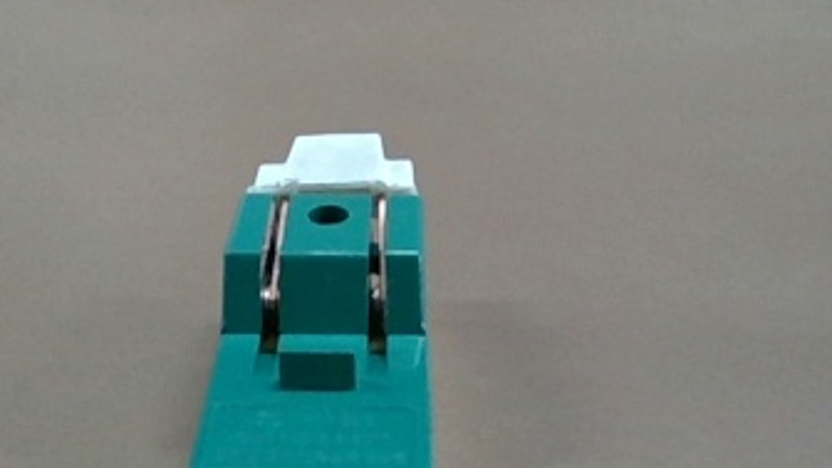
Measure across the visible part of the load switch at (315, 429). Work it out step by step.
Physical size ≈ 4.3 cm
Opposite edges: (199, 429), (432, 429)
Size in the image = 432 − 199 = 233 px
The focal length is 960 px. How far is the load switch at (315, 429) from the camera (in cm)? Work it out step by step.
Distance = focal length × physical size / size in the image = 960 × 4.3 / 233 = 17.7 cm
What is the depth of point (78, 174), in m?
0.331
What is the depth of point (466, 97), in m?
0.392
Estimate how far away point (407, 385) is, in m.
0.187
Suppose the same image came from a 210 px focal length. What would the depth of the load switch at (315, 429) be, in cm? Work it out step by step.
Distance = focal length × physical size / size in the image = 210 × 4.3 / 233 = 3.9 cm
